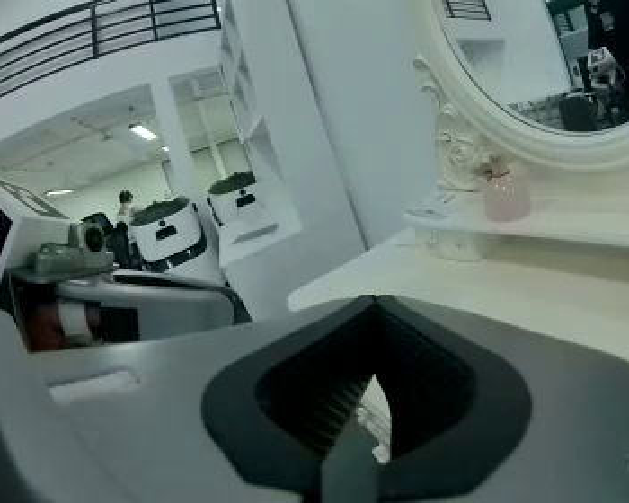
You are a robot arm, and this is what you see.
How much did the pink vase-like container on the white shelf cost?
The photo can't show what it cost, so I can't tell.
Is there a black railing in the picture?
Yes, there is.
So how far away from us is the point at (507, 193) in this picture? Measure in inches. Round it.
13 inches
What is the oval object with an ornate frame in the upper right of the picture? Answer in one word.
Mirror
Please estimate how far the point at (234, 212) lies from the point at (248, 254). Measure in inches. Round it.
53 inches
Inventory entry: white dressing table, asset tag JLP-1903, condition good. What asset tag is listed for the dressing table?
JLP-1903
What's the range from the camera to the point at (349, 105)? Measure in inches. Round it.
33 inches
